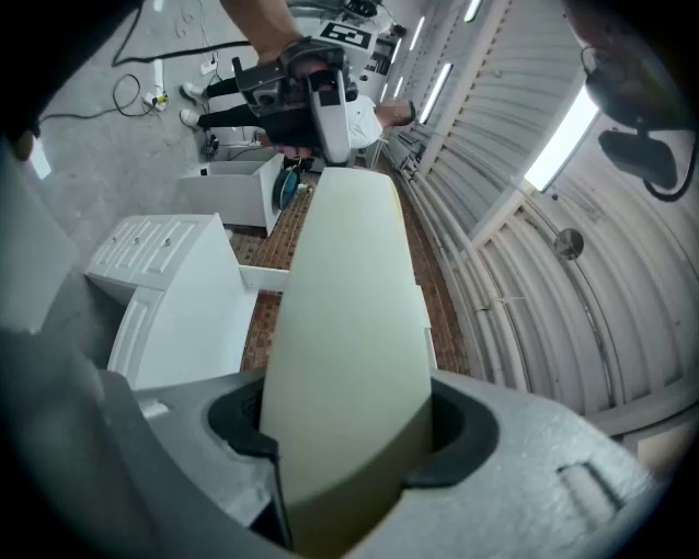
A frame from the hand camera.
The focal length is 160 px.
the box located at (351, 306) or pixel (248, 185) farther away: pixel (248, 185)
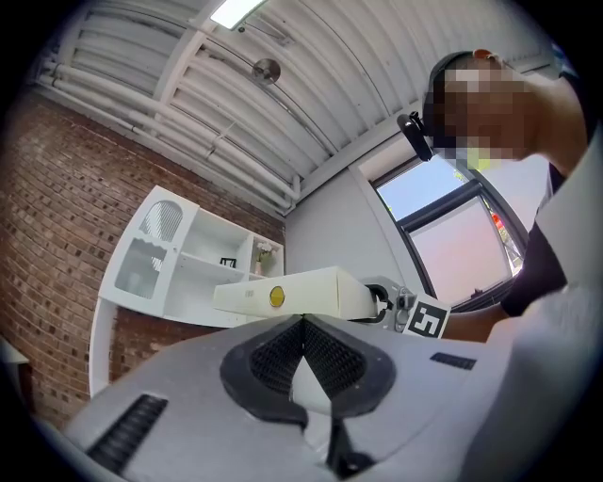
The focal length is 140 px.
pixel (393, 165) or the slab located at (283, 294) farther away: pixel (393, 165)
